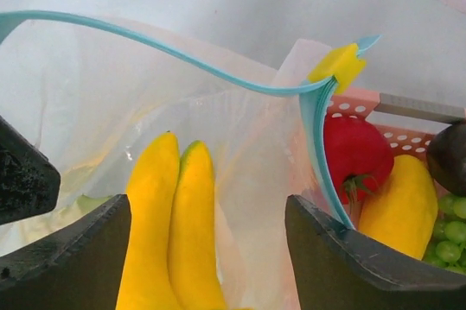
[request] From the camera's perspective, if the gripper moves sideways to knock the red fruit @ <355, 155> aside, is the gripper side farthest from the red fruit @ <355, 155> its left or right?
[reply] left
[request] For the red fruit @ <355, 155> to stay on its side of the gripper but get farther away, must it move right or left in the camera's view?
[reply] right
[request] If you cropped rows off the top of the photo one at a time, which of the yellow banana @ <176, 228> or the red fruit @ <355, 155> would disappear first?
[reply] the red fruit
